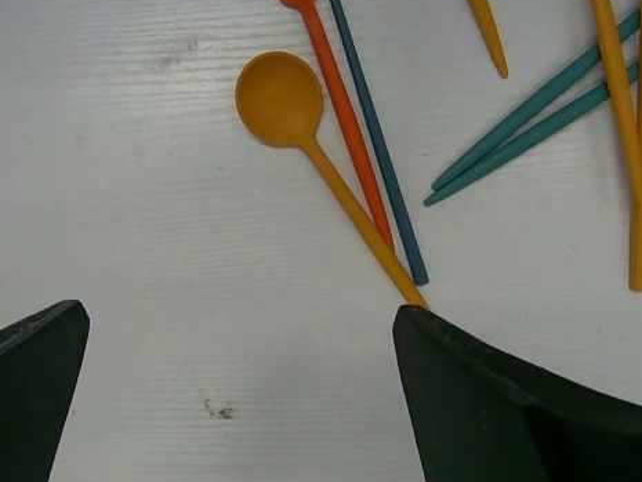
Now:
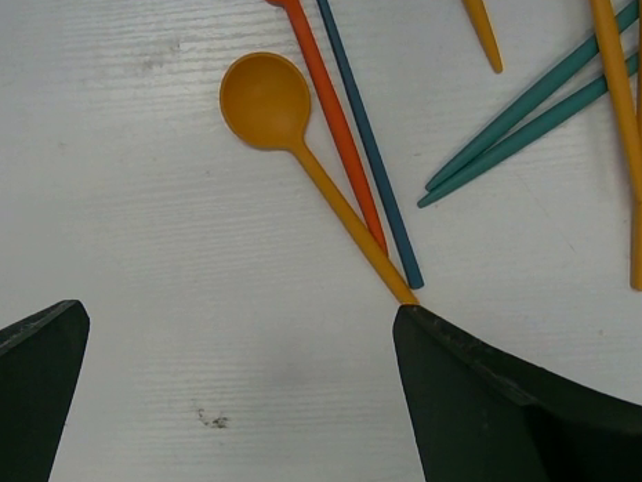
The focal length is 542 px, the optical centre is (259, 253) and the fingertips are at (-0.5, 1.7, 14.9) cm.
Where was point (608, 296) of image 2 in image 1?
[607, 296]
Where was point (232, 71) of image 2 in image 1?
[248, 69]
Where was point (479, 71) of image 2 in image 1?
[486, 75]
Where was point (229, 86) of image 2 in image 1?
[245, 84]
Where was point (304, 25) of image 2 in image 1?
[318, 27]
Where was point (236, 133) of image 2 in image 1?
[250, 129]
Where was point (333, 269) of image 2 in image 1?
[340, 265]
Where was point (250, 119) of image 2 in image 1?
[264, 116]
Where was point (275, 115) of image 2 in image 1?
[288, 113]
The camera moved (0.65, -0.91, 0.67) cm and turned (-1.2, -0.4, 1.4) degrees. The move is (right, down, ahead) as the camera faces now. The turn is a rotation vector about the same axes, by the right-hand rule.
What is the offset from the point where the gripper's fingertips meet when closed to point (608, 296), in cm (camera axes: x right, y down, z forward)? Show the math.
Match in image 1: (607, 296)
Lens distortion: small
Corrected for the turn = (607, 296) rotated by (1.2, 0.4, -1.4) degrees = (613, 276)
Shift in y = 276 - 296 = -20 px
Pixels from centre = 276 - 253 = 23 px
Depth = (focal length × move down - pixels from centre × move ahead) / shift = (542 × (-0.91) - 23 × 0.67) / (-20) = (-493.22 - 15.41) / (-20) = -508.63 / (-20) = 25.4 cm
Right of the camera ≈ 16.6 cm
Down from the camera ≈ 2.1 cm
From the fingertips = (right, down, depth) - fingertips = (16.6, 2.1, 25.4) - (-0.5, 1.7, 14.9) = (17.1, 0.4, 10.5) cm
Is that point where the fingertips would close? no
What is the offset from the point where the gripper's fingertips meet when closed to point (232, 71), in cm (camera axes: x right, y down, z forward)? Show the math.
Match in image 1: (248, 69)
Lens distortion: small
Corrected for the turn = (248, 69) rotated by (1.2, 0.4, -1.4) degrees = (247, 57)
Shift in x = 247 - 232 = 15 px
Pixels from centre = 247 - 259 = -12 px
Depth = (focal length × move right - pixels from centre × move ahead) / shift = (542 × 0.65 - (-12) × 0.67) / 15 = (352.3 - (-8.04)) / 15 = 360.34 / 15 = 24.0 cm
Right of the camera = (x - centre x) × depth / focal length = (232 - 259) × 24.0 / 542 = -1.2 cm
Down from the camera = (y - centre y) × depth / focal length = (71 - 253) × 24.0 / 542 = -8.1 cm
From the fingertips = (right, down, depth) - fingertips = (-1.2, -8.1, 24.0) - (-0.5, 1.7, 14.9) = (-0.7, -9.8, 9.1) cm
Is that point where the fingertips would close? no
